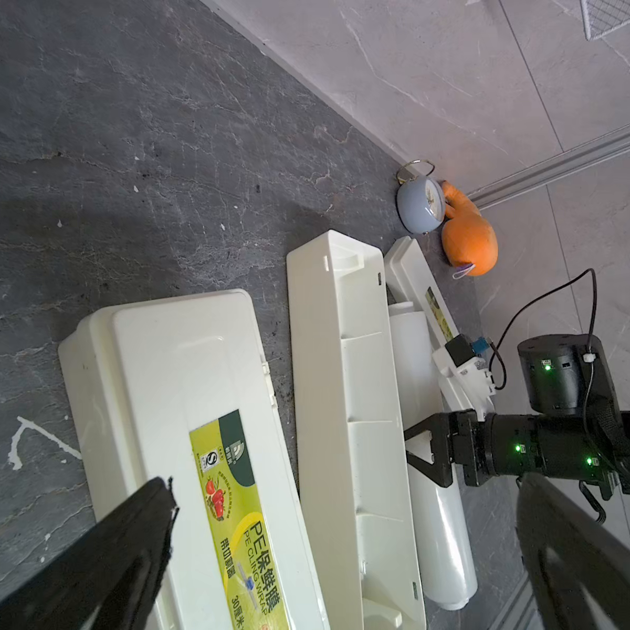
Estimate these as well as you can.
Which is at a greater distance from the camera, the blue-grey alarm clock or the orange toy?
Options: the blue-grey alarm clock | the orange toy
the orange toy

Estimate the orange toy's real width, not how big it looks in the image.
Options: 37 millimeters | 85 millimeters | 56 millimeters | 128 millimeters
85 millimeters

